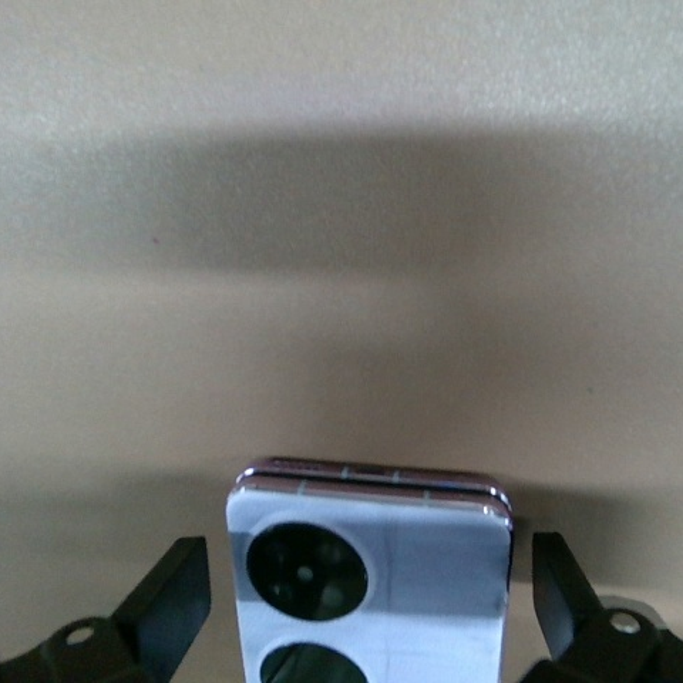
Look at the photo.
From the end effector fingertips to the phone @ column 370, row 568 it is 3.0 cm.
